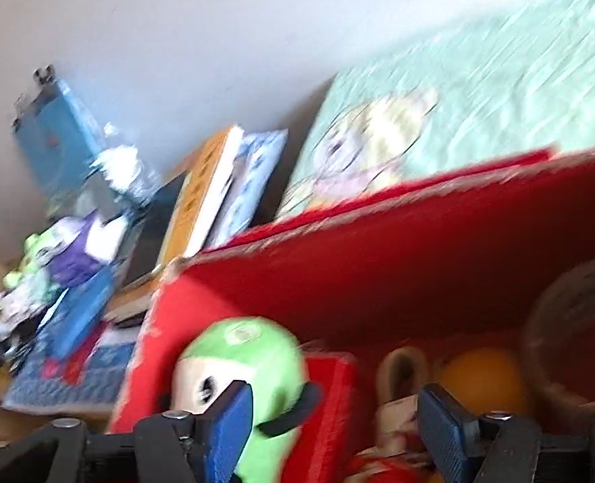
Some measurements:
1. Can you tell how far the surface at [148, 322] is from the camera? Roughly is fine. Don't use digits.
Thirty centimetres.
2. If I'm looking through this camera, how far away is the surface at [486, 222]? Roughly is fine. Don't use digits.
Twenty-one centimetres.
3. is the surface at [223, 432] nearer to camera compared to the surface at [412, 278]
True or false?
True.
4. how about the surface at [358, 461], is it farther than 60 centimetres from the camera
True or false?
False.
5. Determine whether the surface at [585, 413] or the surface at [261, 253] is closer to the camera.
The surface at [585, 413].
